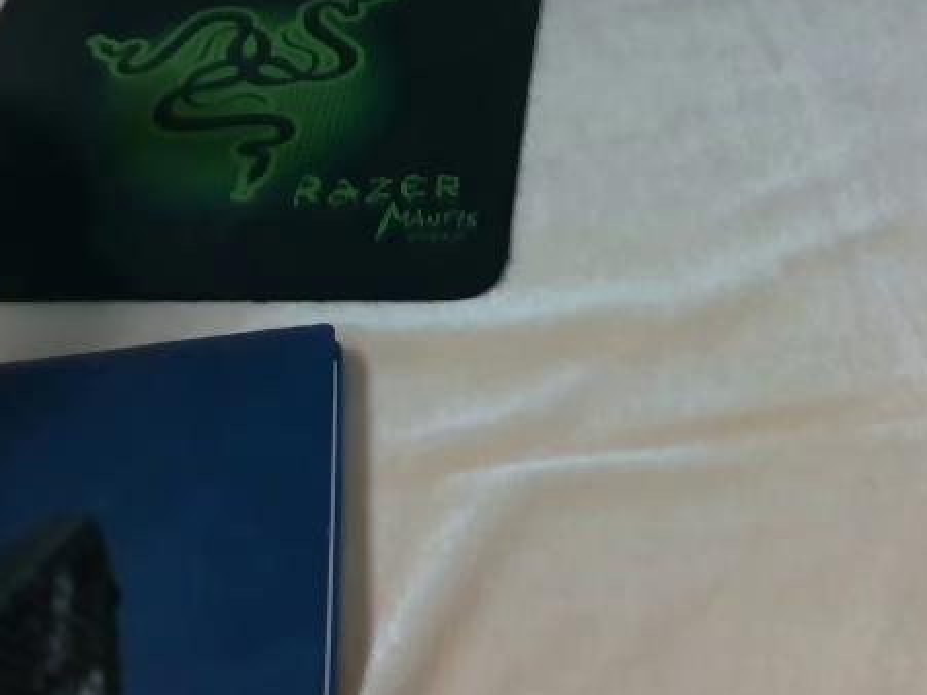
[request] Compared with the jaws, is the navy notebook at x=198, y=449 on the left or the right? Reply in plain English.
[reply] With respect to the fingers, the navy notebook at x=198, y=449 is located on the left.
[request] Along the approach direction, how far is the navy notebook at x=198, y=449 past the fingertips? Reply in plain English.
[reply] The forward offset of the navy notebook at x=198, y=449 from the gripper's fingertips along the gripper's axis is 278 millimetres.
